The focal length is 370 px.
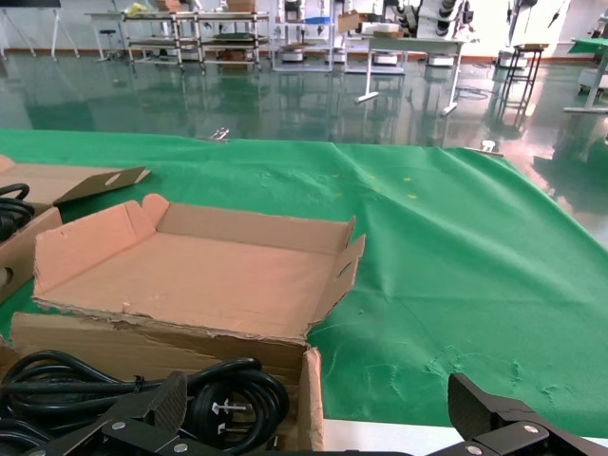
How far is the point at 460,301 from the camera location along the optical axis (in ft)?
1.142

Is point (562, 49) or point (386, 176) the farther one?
point (562, 49)

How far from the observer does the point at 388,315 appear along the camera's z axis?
33.4 cm

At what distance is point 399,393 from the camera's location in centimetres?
26.8

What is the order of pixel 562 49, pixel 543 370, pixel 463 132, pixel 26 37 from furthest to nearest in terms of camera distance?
1. pixel 26 37
2. pixel 562 49
3. pixel 463 132
4. pixel 543 370

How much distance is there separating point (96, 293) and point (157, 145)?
456mm

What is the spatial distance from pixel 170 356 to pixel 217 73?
4668mm

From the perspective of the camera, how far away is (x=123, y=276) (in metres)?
0.345

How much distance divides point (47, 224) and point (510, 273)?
48.7cm

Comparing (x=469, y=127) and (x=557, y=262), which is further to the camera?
(x=469, y=127)

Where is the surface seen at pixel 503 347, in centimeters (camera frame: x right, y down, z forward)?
(16.3, 9.7, 30.3)

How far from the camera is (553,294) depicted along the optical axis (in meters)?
0.355

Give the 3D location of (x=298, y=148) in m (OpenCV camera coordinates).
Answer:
(-0.013, -0.148, 0.679)

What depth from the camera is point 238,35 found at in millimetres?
4352

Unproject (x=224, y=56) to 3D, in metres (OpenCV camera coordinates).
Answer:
(-1.007, -2.147, 4.584)

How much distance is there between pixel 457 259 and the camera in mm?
401

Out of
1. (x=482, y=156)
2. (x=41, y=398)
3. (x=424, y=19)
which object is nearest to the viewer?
(x=41, y=398)

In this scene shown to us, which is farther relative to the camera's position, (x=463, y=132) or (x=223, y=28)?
(x=223, y=28)

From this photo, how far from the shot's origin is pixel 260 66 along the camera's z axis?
4.590m

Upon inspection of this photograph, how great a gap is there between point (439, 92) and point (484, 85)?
2.176 feet

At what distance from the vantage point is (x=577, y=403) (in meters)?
0.261

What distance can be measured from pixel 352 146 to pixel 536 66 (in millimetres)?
4539

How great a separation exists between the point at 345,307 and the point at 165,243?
8.58 inches
